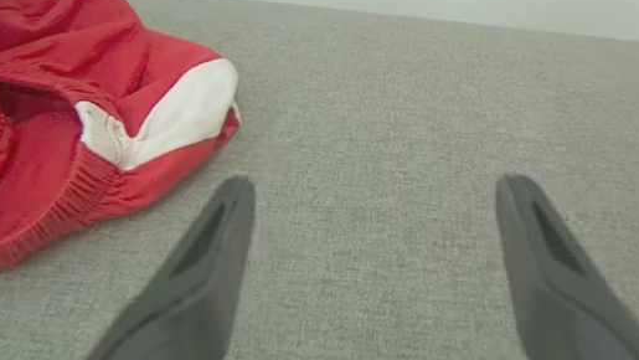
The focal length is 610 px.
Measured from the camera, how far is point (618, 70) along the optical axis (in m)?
0.38

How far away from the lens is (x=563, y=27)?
2.013ft

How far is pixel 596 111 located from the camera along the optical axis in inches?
12.90

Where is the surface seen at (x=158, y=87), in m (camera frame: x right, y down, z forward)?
(-0.074, -0.043, 0.284)

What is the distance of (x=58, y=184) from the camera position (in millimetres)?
247

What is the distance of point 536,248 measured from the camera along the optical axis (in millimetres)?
89

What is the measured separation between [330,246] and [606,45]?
0.30 meters

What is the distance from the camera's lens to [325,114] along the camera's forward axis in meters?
0.32

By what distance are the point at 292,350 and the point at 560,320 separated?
14.2 cm

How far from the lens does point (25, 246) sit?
223mm

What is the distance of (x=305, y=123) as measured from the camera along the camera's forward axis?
0.31m

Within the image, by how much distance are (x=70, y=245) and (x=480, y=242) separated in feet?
0.54

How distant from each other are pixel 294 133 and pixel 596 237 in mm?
148

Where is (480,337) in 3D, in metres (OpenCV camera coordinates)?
(0.057, 0.056, 0.210)

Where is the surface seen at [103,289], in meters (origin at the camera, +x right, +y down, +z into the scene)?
(-0.079, 0.040, 0.228)

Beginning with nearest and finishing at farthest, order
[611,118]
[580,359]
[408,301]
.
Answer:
1. [580,359]
2. [408,301]
3. [611,118]

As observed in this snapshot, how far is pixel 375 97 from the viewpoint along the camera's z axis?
332mm

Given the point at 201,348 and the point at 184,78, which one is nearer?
the point at 201,348

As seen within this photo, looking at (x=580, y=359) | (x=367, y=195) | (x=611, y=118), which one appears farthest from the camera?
(x=611, y=118)

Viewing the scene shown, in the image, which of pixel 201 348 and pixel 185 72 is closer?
pixel 201 348

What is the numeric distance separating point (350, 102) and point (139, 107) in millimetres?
109

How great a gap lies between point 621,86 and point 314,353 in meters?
0.27

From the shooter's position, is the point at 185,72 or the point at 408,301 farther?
the point at 185,72
